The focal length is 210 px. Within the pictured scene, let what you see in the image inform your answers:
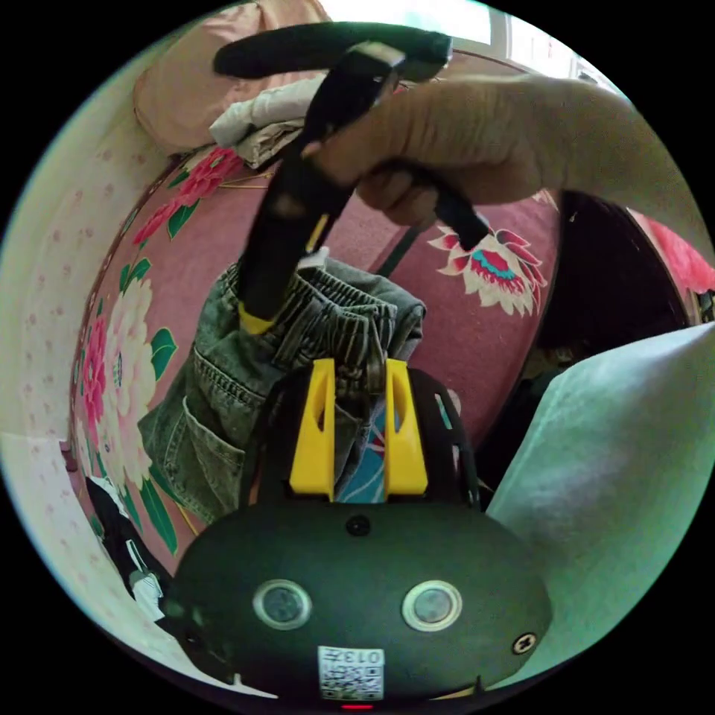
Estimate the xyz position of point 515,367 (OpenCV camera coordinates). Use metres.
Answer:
(0.239, 0.004, 0.270)

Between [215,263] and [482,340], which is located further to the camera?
[215,263]

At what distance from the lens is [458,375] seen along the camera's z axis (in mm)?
281

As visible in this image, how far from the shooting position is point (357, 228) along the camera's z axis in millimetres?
354

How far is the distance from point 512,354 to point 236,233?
2.143ft

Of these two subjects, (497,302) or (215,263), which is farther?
(215,263)

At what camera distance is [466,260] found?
300 mm

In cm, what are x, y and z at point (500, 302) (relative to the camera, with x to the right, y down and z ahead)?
(22.7, -10.0, 28.7)

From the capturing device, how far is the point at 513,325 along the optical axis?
0.279 m

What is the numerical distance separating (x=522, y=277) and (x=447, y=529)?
412 millimetres

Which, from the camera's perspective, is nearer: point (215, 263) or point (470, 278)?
point (470, 278)

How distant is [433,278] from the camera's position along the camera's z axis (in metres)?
0.305

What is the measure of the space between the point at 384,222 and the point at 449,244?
13.1 centimetres

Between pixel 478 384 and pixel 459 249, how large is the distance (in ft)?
0.742

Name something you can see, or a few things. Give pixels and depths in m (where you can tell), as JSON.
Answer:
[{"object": "gray jeans", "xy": [216, 402]}, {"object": "pink flowered bedspread", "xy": [476, 328], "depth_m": 0.287}, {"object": "pink pillow", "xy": [186, 82]}]

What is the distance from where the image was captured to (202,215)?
480 millimetres

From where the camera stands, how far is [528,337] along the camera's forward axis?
27.3 cm

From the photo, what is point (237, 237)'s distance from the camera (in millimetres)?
413
